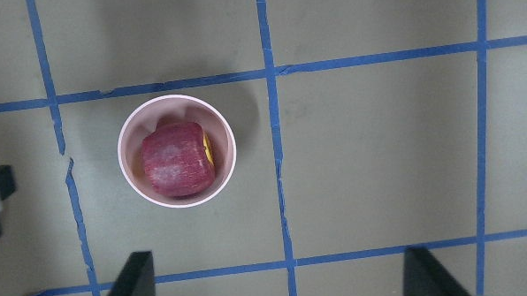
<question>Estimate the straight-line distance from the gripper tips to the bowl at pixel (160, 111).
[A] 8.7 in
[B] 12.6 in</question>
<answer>[B]</answer>
